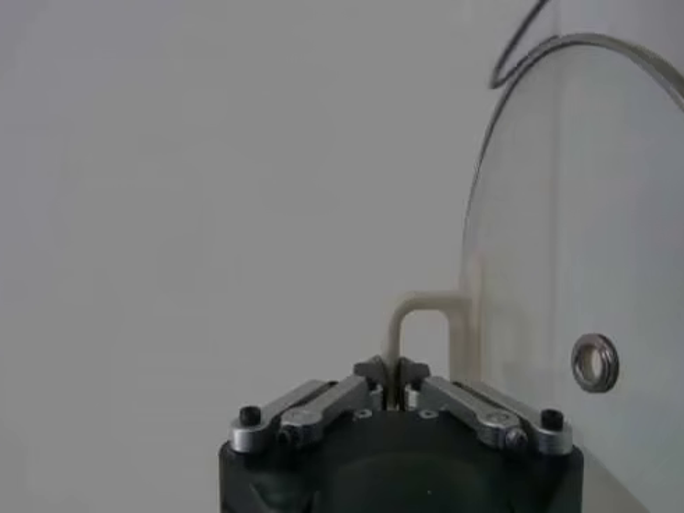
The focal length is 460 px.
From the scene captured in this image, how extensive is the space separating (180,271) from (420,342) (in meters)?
0.301

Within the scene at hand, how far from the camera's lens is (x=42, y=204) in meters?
0.560

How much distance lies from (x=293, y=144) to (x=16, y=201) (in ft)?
1.115

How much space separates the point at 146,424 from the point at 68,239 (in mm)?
244

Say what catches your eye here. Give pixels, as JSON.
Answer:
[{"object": "lid", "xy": [667, 278]}]

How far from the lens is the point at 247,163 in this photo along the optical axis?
542 millimetres

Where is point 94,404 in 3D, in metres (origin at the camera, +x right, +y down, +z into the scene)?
(-0.306, 0.183, 0.577)

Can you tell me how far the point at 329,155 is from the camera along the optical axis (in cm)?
54.0

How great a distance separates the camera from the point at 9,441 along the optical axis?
58.8 cm

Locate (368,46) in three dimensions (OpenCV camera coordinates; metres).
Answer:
(0.032, -0.246, 0.538)

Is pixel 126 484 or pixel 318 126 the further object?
pixel 126 484

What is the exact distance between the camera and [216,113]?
1.775 ft

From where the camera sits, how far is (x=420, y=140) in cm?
54.1

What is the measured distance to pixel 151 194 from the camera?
55.2cm

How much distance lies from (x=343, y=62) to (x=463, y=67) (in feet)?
0.468

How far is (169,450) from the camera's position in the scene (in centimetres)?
57.3
